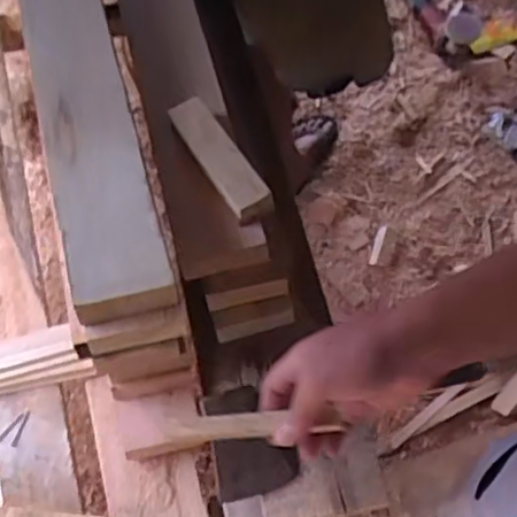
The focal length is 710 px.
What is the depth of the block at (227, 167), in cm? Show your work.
Endpoints: (180, 102), (261, 215)
Real size: about 12.3 cm
Size in pixels = sqrt((261 - 180)^2 + (215 - 102)^2) = 139 px
Distance = focal length * real size / size in pixels = 710 * 12.3 / 139 = 62.8 cm
